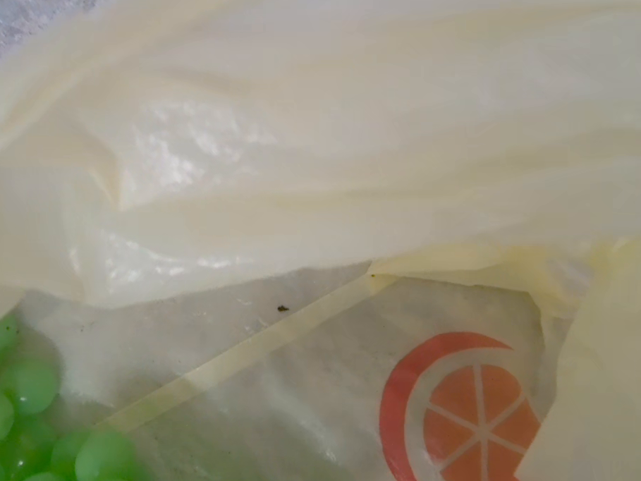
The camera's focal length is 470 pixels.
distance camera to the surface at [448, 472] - 18.1 centimeters.
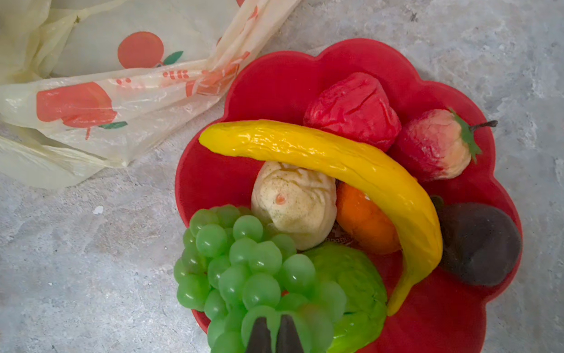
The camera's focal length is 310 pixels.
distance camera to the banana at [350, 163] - 19.7 centimeters.
